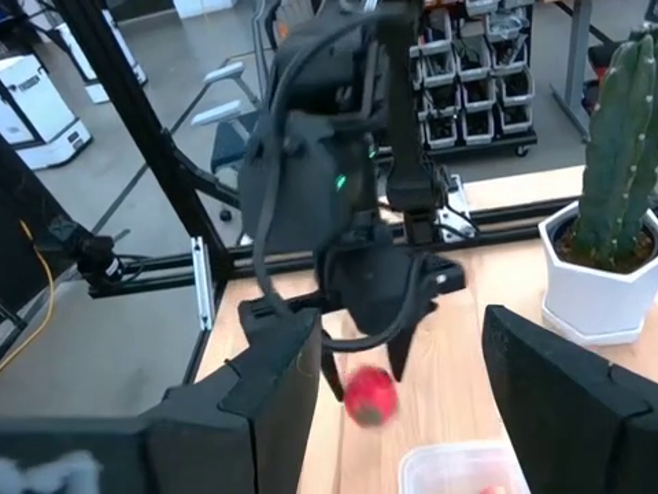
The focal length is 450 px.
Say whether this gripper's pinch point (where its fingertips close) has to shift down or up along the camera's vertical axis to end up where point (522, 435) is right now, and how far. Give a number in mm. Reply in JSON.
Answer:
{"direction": "down", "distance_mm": 17}

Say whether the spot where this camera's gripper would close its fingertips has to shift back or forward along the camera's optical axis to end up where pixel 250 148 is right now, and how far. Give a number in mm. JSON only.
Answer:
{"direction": "forward", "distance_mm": 144}

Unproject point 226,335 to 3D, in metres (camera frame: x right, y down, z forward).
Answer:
(-0.162, 0.141, 0.721)

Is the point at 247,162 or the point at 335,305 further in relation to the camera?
the point at 335,305

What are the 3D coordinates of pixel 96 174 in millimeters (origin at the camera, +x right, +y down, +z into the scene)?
(-1747, -543, 3471)

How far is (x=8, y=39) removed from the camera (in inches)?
138.10

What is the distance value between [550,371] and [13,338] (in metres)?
2.659

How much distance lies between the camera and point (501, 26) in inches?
76.19

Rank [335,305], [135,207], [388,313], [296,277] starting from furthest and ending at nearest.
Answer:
[135,207]
[296,277]
[335,305]
[388,313]

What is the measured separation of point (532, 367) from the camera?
78 millimetres

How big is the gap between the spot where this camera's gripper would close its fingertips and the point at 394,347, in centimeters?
27.3

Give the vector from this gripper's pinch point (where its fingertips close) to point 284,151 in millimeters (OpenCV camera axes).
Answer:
(-42, -71, 136)

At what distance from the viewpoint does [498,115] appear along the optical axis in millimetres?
2200

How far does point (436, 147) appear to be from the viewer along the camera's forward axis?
230.9 cm

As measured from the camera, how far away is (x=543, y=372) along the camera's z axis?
74 mm

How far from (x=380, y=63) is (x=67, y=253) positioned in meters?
0.687

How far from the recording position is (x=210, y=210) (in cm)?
86.1

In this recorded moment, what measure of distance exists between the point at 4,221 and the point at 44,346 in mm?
619

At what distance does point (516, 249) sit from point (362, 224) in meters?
0.472

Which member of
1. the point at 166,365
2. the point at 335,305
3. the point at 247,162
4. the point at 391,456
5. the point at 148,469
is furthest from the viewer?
the point at 166,365

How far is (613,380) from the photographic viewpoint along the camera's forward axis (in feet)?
0.211

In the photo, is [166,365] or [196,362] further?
[166,365]

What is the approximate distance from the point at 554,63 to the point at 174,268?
10.278 ft

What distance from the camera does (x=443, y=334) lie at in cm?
61.2

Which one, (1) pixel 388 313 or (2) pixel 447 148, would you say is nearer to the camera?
(1) pixel 388 313

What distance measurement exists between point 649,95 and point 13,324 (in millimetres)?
2664

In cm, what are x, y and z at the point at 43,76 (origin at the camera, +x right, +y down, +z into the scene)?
(-221.8, -132.9, 360.1)
